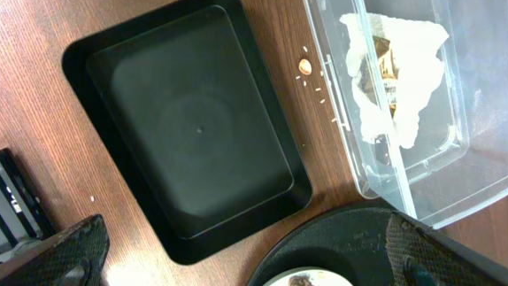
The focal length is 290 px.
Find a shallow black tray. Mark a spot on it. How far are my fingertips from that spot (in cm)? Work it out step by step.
Where the fingertips would meet: at (247, 229), depth ≈ 9.5 cm
Shallow black tray: at (166, 73), depth ≈ 32.9 cm
Forward = object depth - fingertip depth = 32.9 - 9.5 = 23.4 cm
Right of the fingertips ≈ -9.5 cm
Down from the fingertips ≈ -9.5 cm
Straight-line distance = √(forward² + right² + down²) = √(23.4² + (-9.5)² + (-9.5)²) = 27.0 cm
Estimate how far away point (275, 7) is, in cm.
34.2
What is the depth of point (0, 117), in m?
0.303
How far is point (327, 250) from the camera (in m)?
0.417
